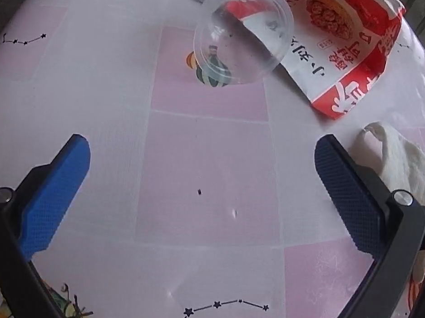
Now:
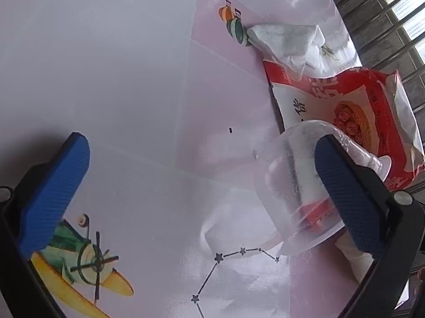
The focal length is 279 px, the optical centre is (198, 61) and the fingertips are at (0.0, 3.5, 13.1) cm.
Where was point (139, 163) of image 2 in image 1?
[101, 243]
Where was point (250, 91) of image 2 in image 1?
[227, 140]
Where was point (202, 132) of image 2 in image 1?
[163, 203]
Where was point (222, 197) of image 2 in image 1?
[191, 258]
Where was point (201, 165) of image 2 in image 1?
[163, 234]
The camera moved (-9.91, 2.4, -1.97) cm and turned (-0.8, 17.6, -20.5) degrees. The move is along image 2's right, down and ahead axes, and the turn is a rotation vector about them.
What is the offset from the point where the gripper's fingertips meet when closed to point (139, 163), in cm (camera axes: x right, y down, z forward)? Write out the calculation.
Match in image 1: (101, 243)
Lens distortion: too large to triangulate
Depth: about 12.4 cm
Right of the camera: about -2.8 cm
Down from the camera: about 4.8 cm
From the fingertips = (right, down, depth) - fingertips = (-2.8, 4.8, 12.4) - (0.0, 3.5, 13.1) = (-2.8, 1.3, -0.7) cm
Would closing now pinch that exact spot? maybe
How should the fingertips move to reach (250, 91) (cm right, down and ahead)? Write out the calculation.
Match in image 1: (227, 140)
Lens distortion: small
With the camera's turn undone = (227, 140) rotated by (0.8, -17.6, 20.5) degrees = (112, 128)
Shift in x = 112 - 250 = -138 px
Pixels from centre = 112 - 198 = -86 px
Depth = (focal length * move right - pixels from centre * move ahead) / shift = (279 * (-9.91) - (-86) * (-1.97)) / (-138) = (-2764.89 - 169.42) / (-138) = -2934.31 / (-138) = 21.3 cm
Right of the camera: about 4.1 cm
Down from the camera: about 2.3 cm
From the fingertips = (right, down, depth) - fingertips = (4.1, 2.3, 21.3) - (0.0, 3.5, 13.1) = (4.1, -1.2, 8.2) cm
Would closing now pinch that exact spot? no
